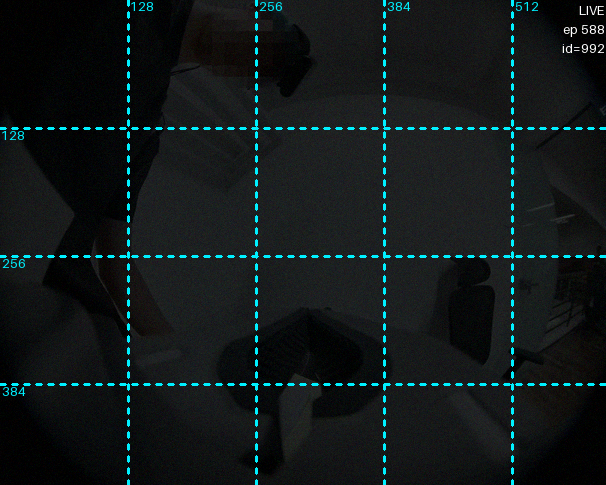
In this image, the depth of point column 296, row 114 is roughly 1.16 m.
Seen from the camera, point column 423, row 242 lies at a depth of 0.75 m.
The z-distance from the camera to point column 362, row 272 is 0.85 m.
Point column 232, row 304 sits 1.10 m from the camera.
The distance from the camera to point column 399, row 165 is 0.84 m.
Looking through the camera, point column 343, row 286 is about 0.87 m away.
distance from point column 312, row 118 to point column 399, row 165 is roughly 0.87 m
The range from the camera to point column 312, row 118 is 1.09 m.
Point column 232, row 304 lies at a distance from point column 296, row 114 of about 1.89 m.
